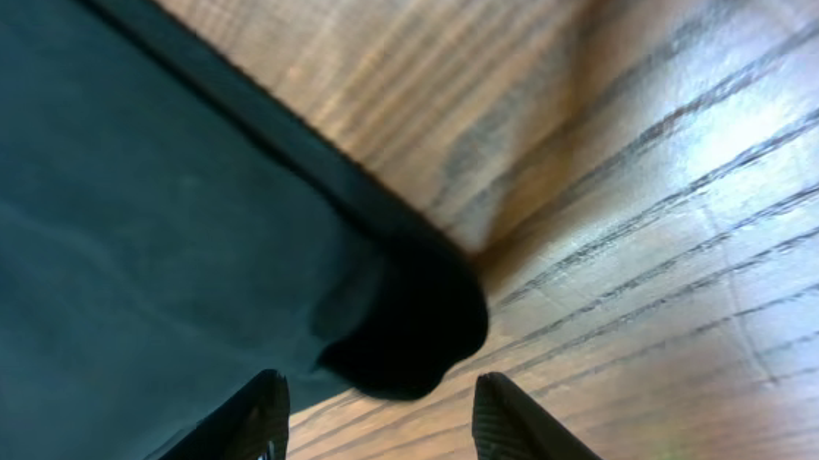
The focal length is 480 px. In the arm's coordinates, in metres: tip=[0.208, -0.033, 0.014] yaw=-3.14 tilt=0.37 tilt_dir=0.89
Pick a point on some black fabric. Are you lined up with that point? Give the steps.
Black fabric: at (164, 252)
Spot straight below the gripper: (399, 321)
Error right in the image ≈ -0.058 m
Error up in the image ≈ 0.007 m
Image right, in the arm's axes = (cos(yaw), sin(yaw)) = (cos(-3.14), sin(-3.14)) = (-1.000, -0.002)
Image up, in the arm's axes = (-sin(yaw), cos(yaw)) = (0.002, -1.000)
Move = error right × image right + error up × image up = -0.058 × (-1.000, -0.002) + 0.007 × (0.002, -1.000) = (0.058, -0.007) m
New position = tip + move = (0.208, -0.033) + (0.058, -0.007) = (0.266, -0.040) m
Distance to move = √(0.058² + (-0.007)²) = 0.058 m
Lined up (within 0.02 m)? 0.058 ≥ 0.02, so no
